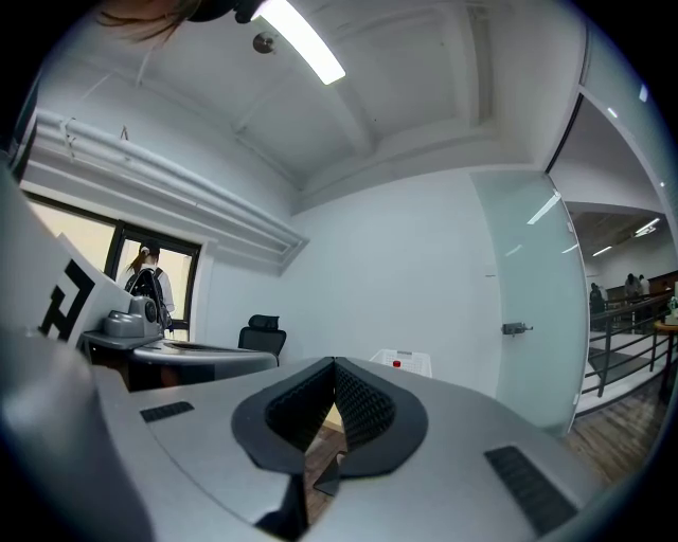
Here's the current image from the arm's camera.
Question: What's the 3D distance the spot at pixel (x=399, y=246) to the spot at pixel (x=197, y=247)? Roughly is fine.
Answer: 2.1 metres

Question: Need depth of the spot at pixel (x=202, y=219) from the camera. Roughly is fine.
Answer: 1.3 metres

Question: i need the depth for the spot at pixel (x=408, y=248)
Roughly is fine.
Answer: 1.4 metres

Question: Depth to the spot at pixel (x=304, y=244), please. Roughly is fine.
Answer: 2.0 metres

